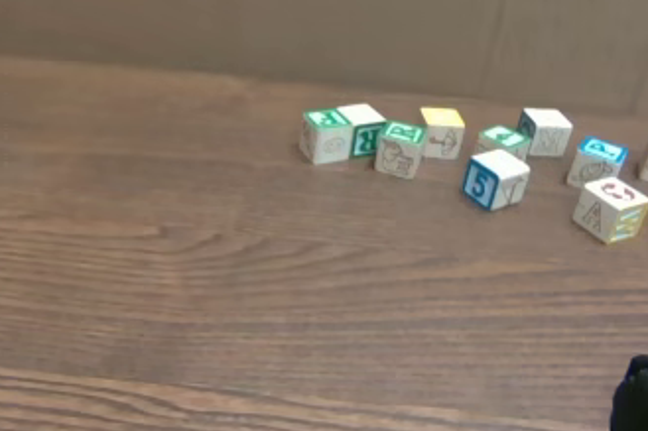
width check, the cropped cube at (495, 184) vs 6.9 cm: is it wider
Nope.
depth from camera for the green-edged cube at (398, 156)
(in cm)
47.1 cm.
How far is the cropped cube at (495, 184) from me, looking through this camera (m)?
0.437 m.
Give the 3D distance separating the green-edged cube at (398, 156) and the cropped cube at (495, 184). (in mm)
71 mm.
